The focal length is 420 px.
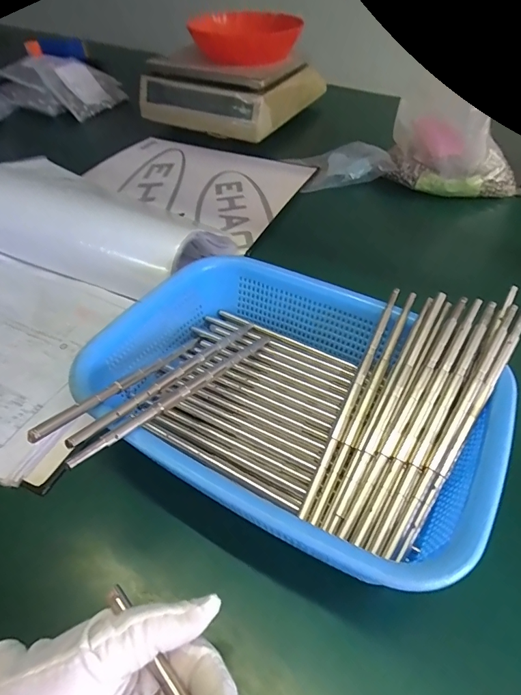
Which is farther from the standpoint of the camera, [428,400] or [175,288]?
[175,288]

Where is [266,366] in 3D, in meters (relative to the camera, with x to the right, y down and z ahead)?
(0.006, 0.018, 0.382)

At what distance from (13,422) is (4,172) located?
303mm

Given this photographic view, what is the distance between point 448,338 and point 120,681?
0.29 meters

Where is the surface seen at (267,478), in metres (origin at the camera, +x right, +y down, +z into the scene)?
(0.005, 0.095, 0.301)

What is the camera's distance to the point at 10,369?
1.219 ft

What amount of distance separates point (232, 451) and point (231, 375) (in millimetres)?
73

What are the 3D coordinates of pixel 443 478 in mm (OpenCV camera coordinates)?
(122, 87, 276)

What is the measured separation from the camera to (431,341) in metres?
0.32

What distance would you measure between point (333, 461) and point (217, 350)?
13.3 cm

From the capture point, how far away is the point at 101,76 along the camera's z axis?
0.92 metres

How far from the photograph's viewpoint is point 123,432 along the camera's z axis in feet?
0.83

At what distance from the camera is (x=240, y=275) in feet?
1.35

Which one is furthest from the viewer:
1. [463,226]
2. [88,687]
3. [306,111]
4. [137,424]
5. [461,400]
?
[306,111]

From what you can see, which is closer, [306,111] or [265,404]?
[265,404]

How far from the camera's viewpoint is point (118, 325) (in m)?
0.34

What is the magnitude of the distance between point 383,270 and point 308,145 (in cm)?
39.6

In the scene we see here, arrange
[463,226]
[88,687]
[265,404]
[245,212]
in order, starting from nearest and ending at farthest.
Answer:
[88,687], [265,404], [245,212], [463,226]

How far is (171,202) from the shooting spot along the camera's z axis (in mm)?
627

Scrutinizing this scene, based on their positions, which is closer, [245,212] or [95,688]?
[95,688]

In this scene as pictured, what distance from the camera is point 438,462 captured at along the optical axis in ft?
0.90

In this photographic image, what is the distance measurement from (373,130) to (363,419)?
2.895ft

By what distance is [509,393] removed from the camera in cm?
29.0
